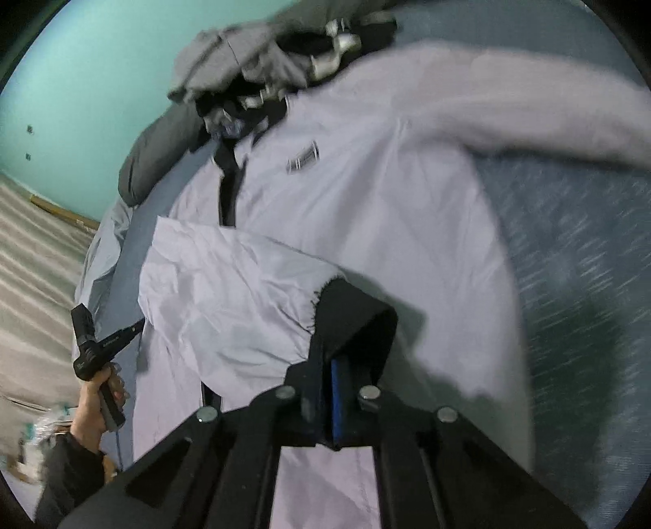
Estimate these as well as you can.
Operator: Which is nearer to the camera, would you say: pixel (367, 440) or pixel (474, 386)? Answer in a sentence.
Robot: Pixel (367, 440) is nearer the lens.
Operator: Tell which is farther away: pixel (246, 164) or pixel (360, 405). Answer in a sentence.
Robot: It would be pixel (246, 164).
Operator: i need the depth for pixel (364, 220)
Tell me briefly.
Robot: About 6.8in.
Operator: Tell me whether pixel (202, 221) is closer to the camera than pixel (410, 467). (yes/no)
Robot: No.
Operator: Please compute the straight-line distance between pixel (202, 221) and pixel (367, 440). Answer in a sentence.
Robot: They're about 13.6in apart.
